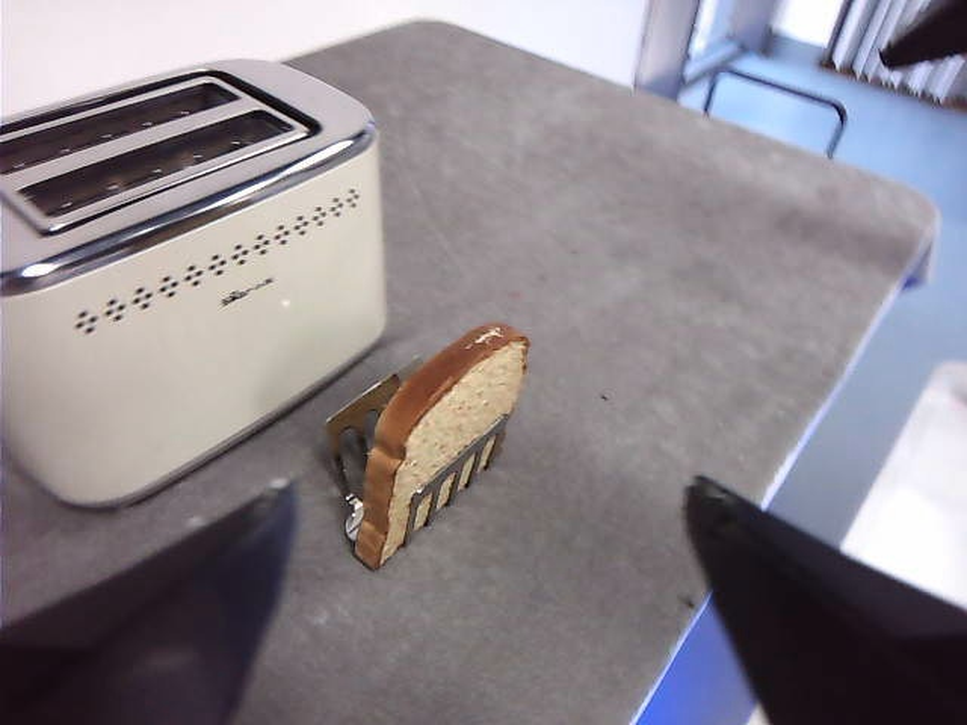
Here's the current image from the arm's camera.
claw tip to the bread distance	0.192 m
remaining stroke from fingertips to the toaster	0.228 m
the brown crust distance (gripper tips)	0.185 m
the toaster offset left or right of the jaws	left by 0.154 m
